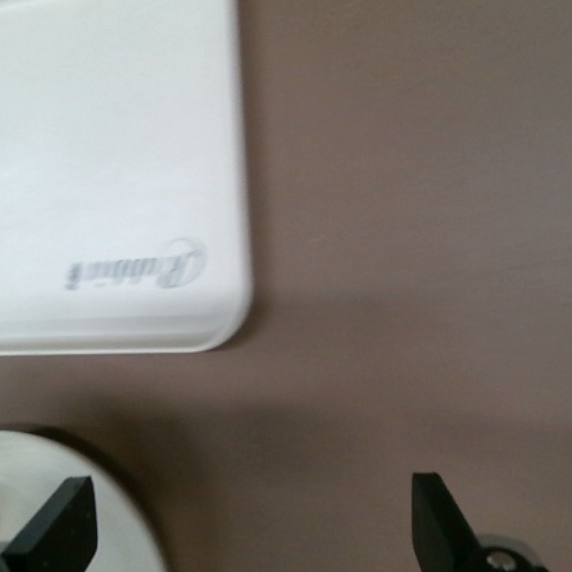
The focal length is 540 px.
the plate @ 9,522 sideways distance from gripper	left: 16cm
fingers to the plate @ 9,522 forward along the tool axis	15cm
